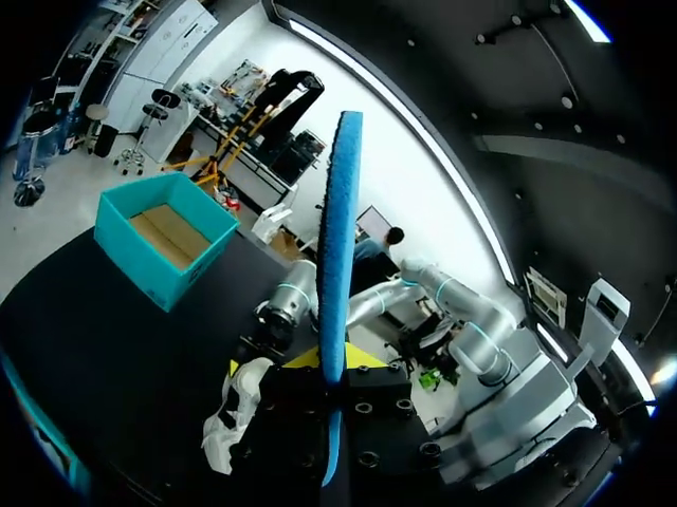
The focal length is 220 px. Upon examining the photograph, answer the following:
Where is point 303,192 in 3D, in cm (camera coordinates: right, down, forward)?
(-47.3, -93.5, 303.7)

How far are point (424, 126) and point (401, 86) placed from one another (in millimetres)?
621

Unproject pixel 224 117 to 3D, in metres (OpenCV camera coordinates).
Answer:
(-1.529, -1.934, 2.329)

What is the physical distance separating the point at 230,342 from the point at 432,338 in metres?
2.562

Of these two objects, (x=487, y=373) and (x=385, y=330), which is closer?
(x=487, y=373)

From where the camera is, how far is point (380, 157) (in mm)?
2902

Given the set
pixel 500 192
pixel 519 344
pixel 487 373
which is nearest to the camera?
pixel 487 373

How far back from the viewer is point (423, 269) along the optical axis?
2.390 feet

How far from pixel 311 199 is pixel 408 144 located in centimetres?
165.1

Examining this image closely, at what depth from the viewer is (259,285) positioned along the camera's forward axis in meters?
0.769

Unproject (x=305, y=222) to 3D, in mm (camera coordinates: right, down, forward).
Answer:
(-458, -535, 3215)

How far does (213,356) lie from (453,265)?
4058mm

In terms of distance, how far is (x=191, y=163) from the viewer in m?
2.182

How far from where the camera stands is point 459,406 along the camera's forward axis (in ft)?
1.849

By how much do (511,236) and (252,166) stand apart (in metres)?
4.329

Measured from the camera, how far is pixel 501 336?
412 millimetres

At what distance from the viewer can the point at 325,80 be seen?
2.362 metres

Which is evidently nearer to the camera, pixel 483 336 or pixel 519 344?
pixel 483 336

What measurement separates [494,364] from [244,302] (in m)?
0.756

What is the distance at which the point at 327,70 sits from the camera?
2.287 m

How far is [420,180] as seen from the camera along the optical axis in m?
3.062

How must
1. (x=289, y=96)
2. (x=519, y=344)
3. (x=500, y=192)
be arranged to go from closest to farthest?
1. (x=519, y=344)
2. (x=289, y=96)
3. (x=500, y=192)

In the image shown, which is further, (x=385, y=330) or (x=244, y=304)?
(x=385, y=330)
